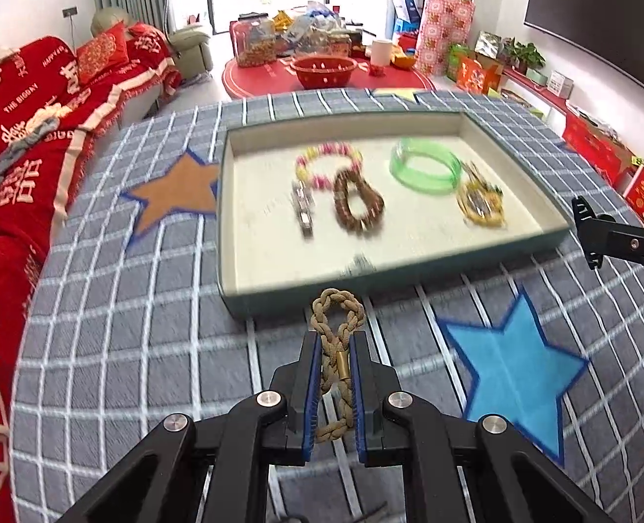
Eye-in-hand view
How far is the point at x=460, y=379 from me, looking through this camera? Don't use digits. sixteen centimetres
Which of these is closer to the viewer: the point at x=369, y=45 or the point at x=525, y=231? the point at x=525, y=231
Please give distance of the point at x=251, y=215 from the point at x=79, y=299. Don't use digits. eighteen centimetres
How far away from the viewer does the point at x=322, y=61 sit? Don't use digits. seventy-six centimetres
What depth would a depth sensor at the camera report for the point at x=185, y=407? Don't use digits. fifteen centimetres
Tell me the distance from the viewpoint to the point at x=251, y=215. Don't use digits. twenty-five centimetres
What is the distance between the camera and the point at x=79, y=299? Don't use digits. twenty centimetres
